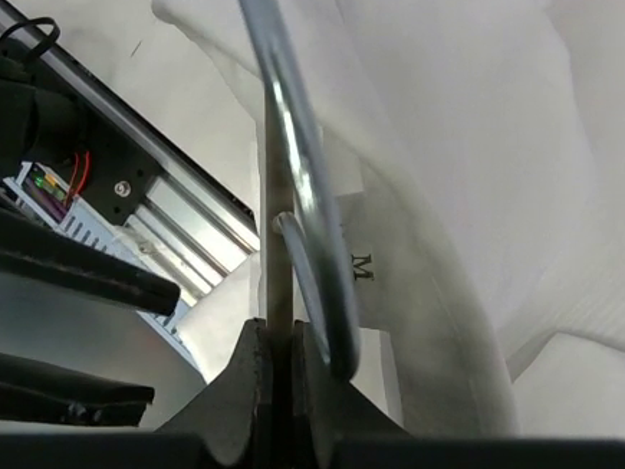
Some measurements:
<question>how far away is pixel column 55, row 194 from the camera in this shot
Use centimetres. Just the number.</question>
<answer>51.3</answer>
<question>Let me know the depth of pixel column 398, row 439. Use centimetres. Just the number.</question>
<answer>3.5</answer>
<question>100 centimetres: is pixel column 184, row 261 farther than that from the camera?</question>
<answer>no</answer>
<question>Q: distance between pixel column 398, row 439 and pixel column 552, row 318 (centimetres)? Just the number.</question>
<answer>40.3</answer>
<question>Which has the larger depth value, pixel column 186, row 301 or pixel column 332, row 369?</question>
<answer>pixel column 186, row 301</answer>
